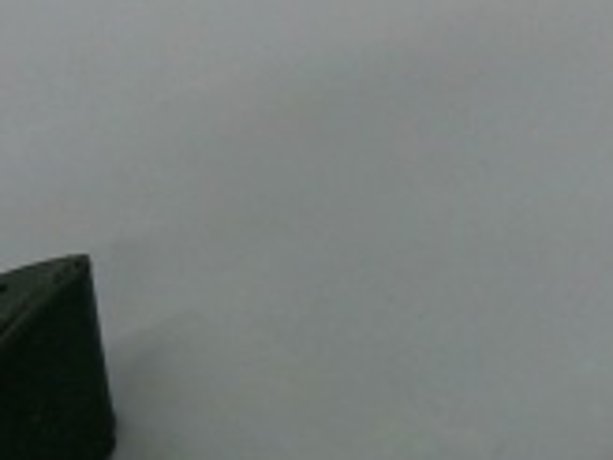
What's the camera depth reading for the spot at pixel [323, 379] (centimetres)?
In camera coordinates, the spot at pixel [323, 379] has a depth of 12 cm.

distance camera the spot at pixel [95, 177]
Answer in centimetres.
In this image, the depth of the spot at pixel [95, 177] is roughly 14 cm.

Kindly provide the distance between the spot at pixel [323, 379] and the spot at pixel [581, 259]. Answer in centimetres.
In the real scene, the spot at pixel [323, 379] and the spot at pixel [581, 259] are separated by 4 cm, point to point.

